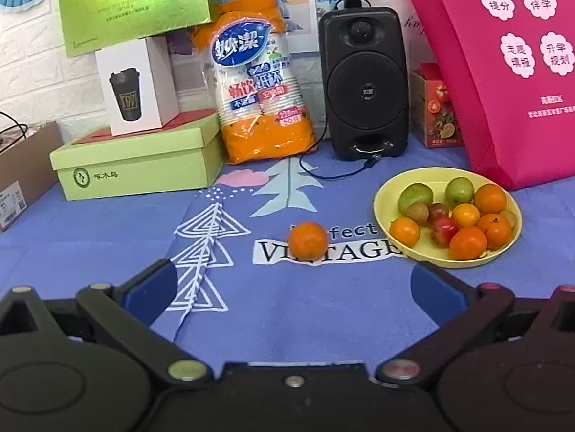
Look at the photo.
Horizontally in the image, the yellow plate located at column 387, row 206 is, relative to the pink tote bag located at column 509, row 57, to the left.
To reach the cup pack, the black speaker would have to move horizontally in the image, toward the left.
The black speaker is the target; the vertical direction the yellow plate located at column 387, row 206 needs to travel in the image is up.
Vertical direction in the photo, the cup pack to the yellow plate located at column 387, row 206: down.
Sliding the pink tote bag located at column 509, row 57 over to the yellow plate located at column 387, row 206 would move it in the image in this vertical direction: down.
